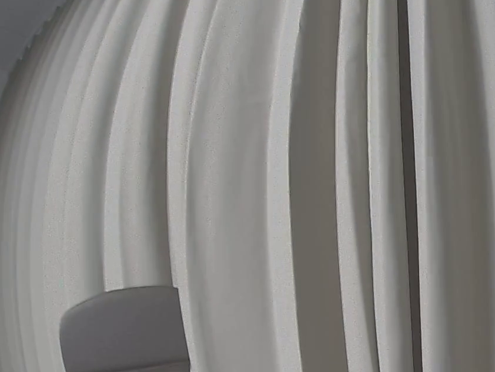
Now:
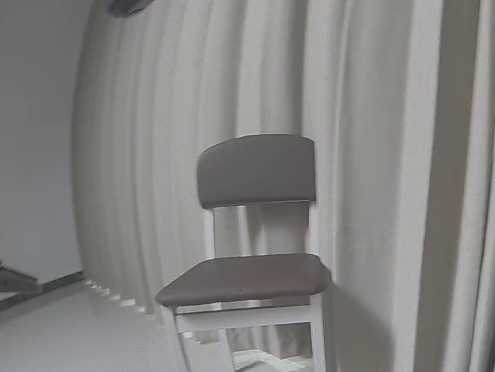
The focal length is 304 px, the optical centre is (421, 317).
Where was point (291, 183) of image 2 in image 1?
[158, 345]
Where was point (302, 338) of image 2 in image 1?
out of view
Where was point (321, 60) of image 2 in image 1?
[174, 198]
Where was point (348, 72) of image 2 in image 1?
[193, 218]
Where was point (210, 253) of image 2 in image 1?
out of view
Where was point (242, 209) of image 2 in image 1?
out of view
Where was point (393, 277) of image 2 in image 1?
out of view
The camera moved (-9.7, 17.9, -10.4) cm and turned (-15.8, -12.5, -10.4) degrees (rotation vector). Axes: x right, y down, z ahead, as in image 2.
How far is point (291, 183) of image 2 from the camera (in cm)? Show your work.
In image 1: (158, 345)
Lens distortion: too large to triangulate
Estimated depth ≈ 82.6 cm
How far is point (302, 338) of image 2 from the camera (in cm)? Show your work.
In image 1: out of view, so can't triangulate
Estimated depth ≈ 108.1 cm
